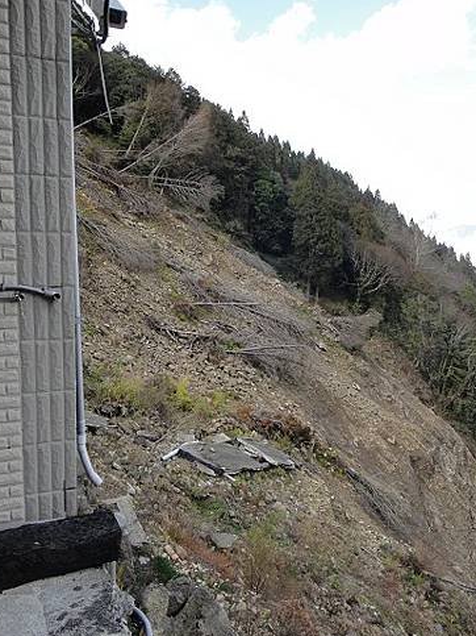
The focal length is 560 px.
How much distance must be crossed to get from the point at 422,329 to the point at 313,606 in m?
15.7

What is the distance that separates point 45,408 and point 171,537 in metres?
2.65

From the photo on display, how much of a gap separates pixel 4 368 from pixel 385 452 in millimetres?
9928

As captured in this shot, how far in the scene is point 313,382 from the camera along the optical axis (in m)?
11.9

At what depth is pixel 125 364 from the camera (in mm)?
8879

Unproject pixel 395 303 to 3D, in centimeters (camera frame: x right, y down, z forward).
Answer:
(608, -56, 2154)

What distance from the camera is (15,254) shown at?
237 cm

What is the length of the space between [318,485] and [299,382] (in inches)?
169

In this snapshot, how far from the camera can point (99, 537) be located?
95.8 inches

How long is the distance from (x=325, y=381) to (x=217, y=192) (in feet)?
30.0

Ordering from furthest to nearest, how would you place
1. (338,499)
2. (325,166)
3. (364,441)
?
(325,166), (364,441), (338,499)

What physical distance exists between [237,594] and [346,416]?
7.58 m

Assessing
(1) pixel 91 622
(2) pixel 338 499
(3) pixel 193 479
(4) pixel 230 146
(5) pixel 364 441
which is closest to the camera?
(1) pixel 91 622

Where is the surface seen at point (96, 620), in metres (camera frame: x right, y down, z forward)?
(-0.55, 1.18, 2.19)

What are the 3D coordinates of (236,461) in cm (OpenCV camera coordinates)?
(-2, 174, 679)

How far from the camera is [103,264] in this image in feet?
37.8

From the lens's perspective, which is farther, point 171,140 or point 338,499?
point 171,140

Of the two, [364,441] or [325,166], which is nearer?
[364,441]

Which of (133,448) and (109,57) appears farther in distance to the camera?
(109,57)

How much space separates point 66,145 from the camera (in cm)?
241

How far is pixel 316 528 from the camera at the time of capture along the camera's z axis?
6186mm

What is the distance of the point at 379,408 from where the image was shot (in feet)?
42.4

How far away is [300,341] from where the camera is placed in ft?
43.4
